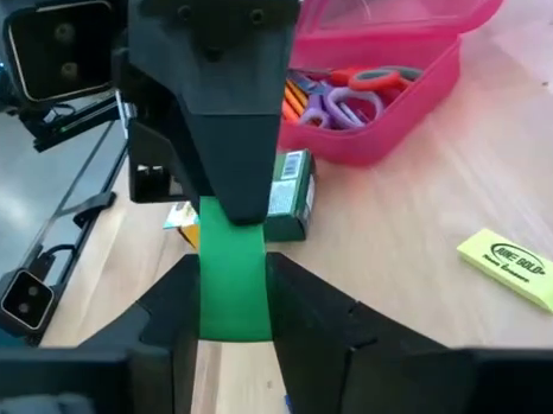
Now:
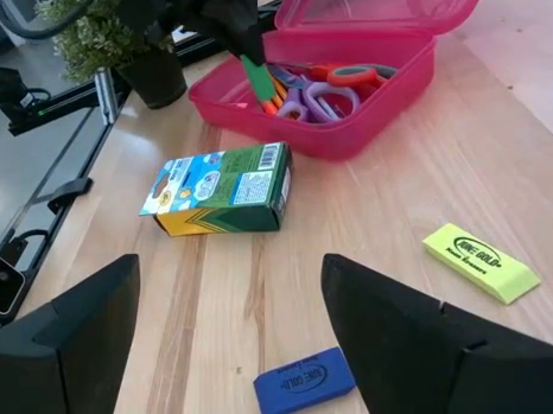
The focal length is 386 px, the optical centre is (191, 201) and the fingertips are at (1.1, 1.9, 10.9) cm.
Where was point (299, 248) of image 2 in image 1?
[328, 257]
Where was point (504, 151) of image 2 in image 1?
[542, 150]
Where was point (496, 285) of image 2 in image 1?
[541, 294]
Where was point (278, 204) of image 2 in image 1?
[303, 213]
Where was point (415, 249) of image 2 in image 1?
[450, 257]
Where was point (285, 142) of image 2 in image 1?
[307, 150]
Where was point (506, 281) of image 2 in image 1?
[551, 290]
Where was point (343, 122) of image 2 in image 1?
[366, 128]
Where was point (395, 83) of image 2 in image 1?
[419, 87]
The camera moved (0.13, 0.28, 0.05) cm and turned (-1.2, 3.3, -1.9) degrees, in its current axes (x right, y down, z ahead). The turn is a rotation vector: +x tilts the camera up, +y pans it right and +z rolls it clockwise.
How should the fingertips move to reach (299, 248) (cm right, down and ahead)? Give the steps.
Same point in image 1: (328, 257)
Lens distortion: small
Corrected for the turn = (328, 257) rotated by (1.2, -3.3, 1.9) degrees = (301, 252)
Parallax in y = 252 - 248 = 4 px, too small to triangulate
Estimated depth ~ 26.0 cm
Right of the camera = (x - centre x) * depth / focal length = (299 - 191) * 26.0 / 386 = 7.3 cm
Down from the camera = (y - centre y) * depth / focal length = (248 - 201) * 26.0 / 386 = 3.2 cm
From the fingertips = (right, down, depth) - fingertips = (7.3, 3.2, 26.0) - (1.1, 1.9, 10.9) = (6.2, 1.3, 15.1) cm
Between the fingers? no
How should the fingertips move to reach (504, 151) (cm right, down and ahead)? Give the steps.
Same point in image 1: (542, 150)
Lens distortion: small
Corrected for the turn = (542, 150) rotated by (1.2, -3.3, 1.9) degrees = (506, 155)
Parallax in y = 155 - 151 = 4 px, too small to triangulate
Estimated depth ~ 24.2 cm
Right of the camera ~ 19.9 cm
Down from the camera ~ -3.2 cm
From the fingertips = (right, down, depth) - fingertips = (19.9, -3.2, 24.2) - (1.1, 1.9, 10.9) = (18.8, -5.1, 13.3) cm
Between the fingers? no
